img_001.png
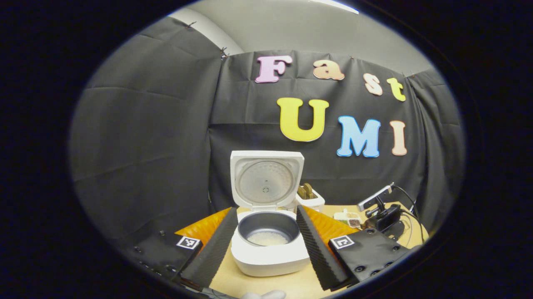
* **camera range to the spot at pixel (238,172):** 46cm
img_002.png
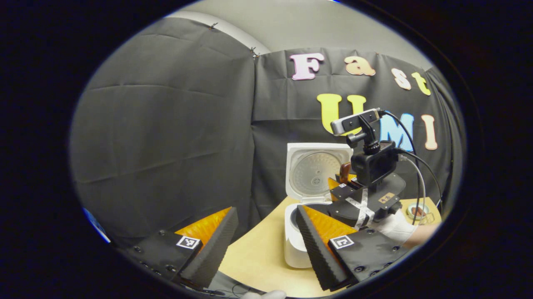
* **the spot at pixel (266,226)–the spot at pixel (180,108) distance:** 81cm
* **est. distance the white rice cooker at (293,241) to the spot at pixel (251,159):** 84cm
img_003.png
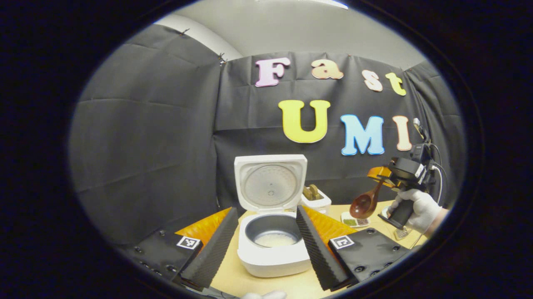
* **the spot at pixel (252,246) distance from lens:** 32cm
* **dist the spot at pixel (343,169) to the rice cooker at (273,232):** 69cm
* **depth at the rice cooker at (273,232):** 50cm
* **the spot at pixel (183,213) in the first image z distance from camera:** 70cm
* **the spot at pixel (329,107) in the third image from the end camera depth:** 86cm
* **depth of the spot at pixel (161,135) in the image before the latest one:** 50cm
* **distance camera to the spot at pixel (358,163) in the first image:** 83cm
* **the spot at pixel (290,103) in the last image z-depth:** 91cm
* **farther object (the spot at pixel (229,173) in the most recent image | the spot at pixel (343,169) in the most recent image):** the spot at pixel (229,173) in the most recent image
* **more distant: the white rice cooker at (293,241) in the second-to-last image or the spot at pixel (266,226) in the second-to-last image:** the spot at pixel (266,226) in the second-to-last image
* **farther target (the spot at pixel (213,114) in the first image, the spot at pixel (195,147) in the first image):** the spot at pixel (213,114) in the first image
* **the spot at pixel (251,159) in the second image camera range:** 108cm
